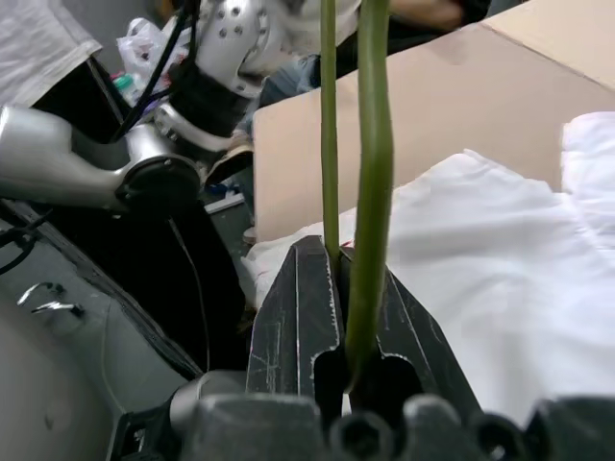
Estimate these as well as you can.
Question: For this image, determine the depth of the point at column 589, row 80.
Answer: 0.382 meters from the camera.

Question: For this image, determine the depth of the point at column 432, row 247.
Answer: 0.300 meters from the camera.

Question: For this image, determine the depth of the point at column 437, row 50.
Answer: 0.559 meters from the camera.

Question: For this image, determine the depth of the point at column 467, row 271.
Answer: 0.273 meters from the camera.

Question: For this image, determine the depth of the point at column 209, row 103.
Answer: 0.289 meters from the camera.

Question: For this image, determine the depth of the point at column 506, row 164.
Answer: 0.335 meters from the camera.

